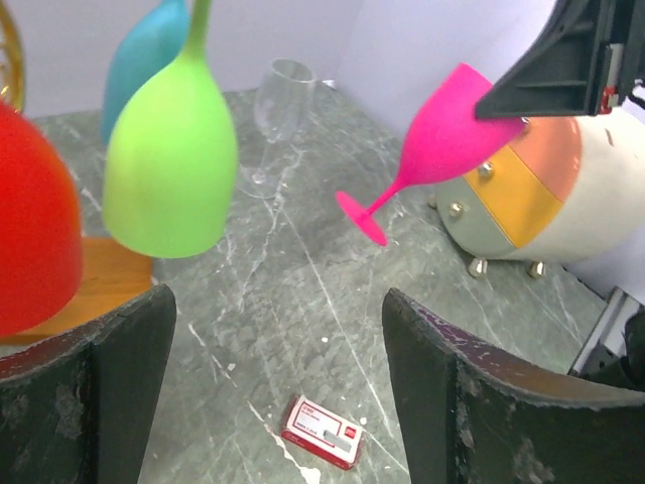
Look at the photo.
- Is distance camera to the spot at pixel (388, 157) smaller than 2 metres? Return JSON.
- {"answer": true}
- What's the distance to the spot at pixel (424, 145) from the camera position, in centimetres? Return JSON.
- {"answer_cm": 39.7}
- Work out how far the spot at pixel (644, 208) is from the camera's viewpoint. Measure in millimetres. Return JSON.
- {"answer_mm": 576}
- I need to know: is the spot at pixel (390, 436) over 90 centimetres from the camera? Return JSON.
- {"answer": false}
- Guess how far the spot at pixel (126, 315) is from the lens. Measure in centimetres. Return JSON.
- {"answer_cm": 11.0}
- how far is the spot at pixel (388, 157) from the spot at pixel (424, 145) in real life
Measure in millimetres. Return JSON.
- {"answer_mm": 442}
